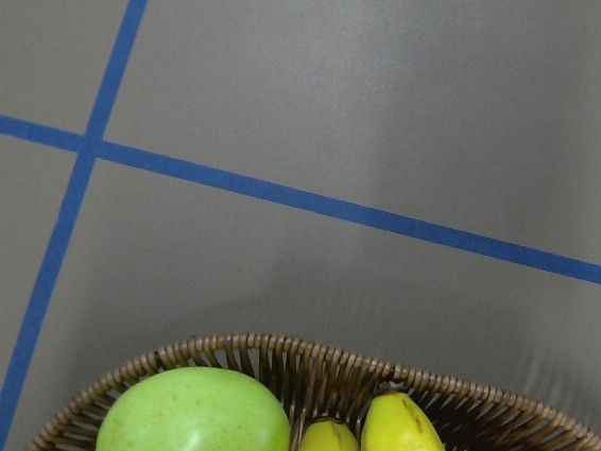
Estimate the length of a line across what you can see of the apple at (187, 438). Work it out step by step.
True size ≈ 7.6 cm
Edge pixels: (98, 438), (288, 438)
Size in the image = 288 - 98 = 190 px
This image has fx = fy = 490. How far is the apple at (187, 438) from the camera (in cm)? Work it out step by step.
Distance = focal length × true size / size in the image = 490 × 7.6 / 190 = 19.6 cm
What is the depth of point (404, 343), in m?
0.264
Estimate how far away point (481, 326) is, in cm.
26.7
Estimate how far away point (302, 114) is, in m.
0.273
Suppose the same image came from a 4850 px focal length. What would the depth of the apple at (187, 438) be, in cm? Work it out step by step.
Distance = focal length × true size / size in the image = 4850 × 7.6 / 190 = 194.0 cm
